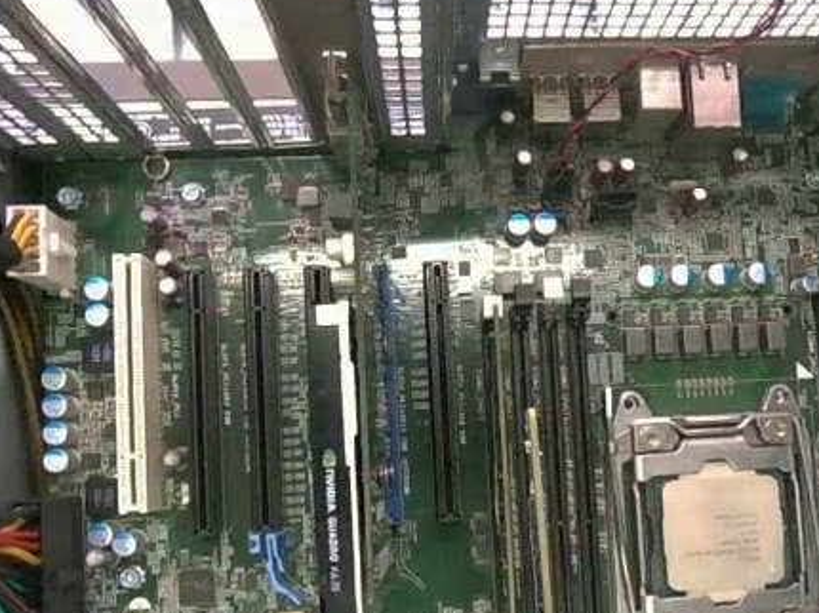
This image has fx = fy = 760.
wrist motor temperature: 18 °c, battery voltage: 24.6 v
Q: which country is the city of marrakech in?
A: morocco
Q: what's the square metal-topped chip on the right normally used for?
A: running a computer's calculations
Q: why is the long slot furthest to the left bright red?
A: it's not red, it's off-white
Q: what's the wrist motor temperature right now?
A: 18 °c
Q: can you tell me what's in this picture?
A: it's the inside of a computer, showing a motherboard with expansion slots, a graphics card, memory sticks and a processor.
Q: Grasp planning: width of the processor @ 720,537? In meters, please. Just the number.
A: 0.044
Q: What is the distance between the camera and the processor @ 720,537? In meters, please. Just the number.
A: 0.265
